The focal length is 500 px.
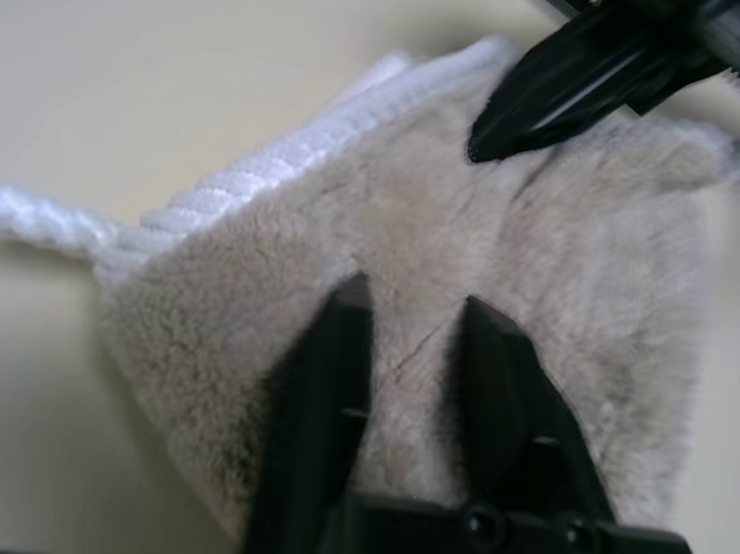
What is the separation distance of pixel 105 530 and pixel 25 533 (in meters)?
0.016

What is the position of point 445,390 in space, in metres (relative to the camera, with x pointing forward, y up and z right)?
(0.118, -0.027, 0.018)

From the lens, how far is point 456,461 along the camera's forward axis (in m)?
0.111

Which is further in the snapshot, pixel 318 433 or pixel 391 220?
pixel 391 220

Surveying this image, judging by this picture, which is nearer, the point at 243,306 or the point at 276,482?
the point at 276,482

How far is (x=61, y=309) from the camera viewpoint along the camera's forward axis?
5.35 inches

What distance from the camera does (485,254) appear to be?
0.143 meters

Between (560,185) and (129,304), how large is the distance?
133 mm

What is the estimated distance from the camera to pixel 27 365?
128 mm

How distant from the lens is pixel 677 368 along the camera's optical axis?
5.37 inches

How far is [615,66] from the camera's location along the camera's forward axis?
17.2cm

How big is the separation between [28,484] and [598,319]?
149mm

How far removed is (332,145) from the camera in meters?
0.155

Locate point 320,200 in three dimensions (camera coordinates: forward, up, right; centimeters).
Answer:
(14.4, 2.2, -1.4)

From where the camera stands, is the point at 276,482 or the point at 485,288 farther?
the point at 485,288

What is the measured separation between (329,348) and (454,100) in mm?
115

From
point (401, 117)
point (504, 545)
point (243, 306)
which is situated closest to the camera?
point (504, 545)

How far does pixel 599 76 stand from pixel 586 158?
30mm

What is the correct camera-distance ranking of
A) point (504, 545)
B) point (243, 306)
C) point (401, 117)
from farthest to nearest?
point (401, 117)
point (243, 306)
point (504, 545)

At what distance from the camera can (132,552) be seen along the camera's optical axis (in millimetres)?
112

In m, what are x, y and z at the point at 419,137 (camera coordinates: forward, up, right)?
(0.163, 0.046, 0.016)

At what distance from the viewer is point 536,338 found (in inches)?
5.23

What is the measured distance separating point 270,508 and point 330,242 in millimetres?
81
